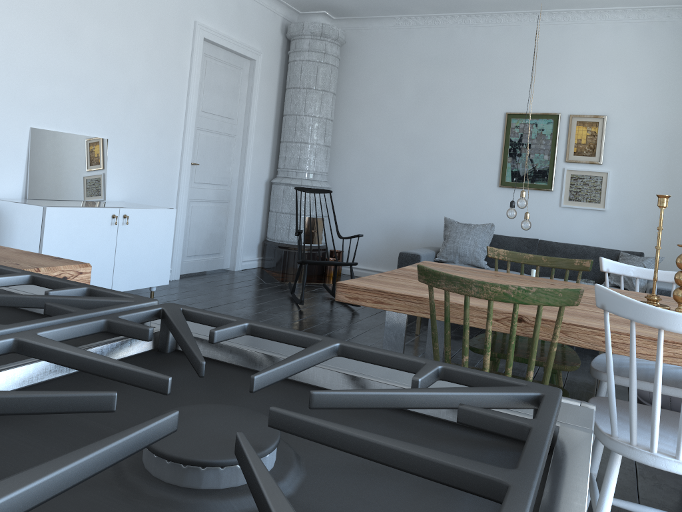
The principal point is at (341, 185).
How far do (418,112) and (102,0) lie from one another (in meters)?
3.60

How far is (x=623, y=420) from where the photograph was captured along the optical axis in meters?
1.70

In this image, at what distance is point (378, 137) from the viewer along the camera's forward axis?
7.01m

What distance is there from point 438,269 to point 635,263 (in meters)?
3.40

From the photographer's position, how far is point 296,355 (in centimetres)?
39

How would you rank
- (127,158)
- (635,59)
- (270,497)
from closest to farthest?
(270,497) < (127,158) < (635,59)

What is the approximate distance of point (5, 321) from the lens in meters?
0.54

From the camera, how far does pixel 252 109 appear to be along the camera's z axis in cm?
652

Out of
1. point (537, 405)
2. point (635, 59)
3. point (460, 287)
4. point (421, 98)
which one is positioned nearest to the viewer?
point (537, 405)

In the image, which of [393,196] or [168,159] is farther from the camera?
[393,196]

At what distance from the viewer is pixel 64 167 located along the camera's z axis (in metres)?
4.37

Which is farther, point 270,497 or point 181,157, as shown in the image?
point 181,157

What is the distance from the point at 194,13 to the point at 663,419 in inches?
199

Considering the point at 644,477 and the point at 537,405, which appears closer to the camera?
the point at 537,405

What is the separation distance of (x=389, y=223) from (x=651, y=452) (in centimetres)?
543

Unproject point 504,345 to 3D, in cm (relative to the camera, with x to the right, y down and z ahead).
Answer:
(69, 67, 247)

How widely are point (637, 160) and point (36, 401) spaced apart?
6.37 metres

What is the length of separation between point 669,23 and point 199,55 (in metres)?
4.61

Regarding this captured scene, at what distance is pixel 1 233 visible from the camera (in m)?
3.82

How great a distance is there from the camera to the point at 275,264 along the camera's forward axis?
671 centimetres

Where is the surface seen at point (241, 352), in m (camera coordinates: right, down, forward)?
(-0.08, 0.14, 0.48)

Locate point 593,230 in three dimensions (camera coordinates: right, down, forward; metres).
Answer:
(2.58, 0.45, 5.98)

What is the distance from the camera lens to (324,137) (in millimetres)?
6845
